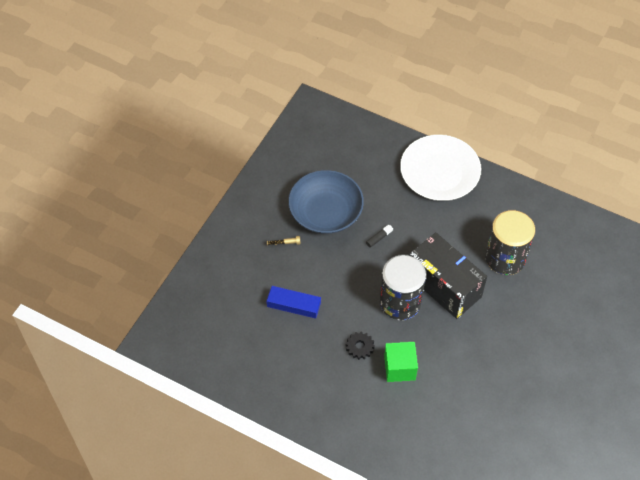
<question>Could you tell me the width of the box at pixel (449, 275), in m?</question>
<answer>0.09</answer>
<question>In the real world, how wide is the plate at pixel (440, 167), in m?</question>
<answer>0.15</answer>
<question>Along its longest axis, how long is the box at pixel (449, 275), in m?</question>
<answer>0.14</answer>
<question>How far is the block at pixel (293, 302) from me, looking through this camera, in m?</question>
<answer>1.98</answer>
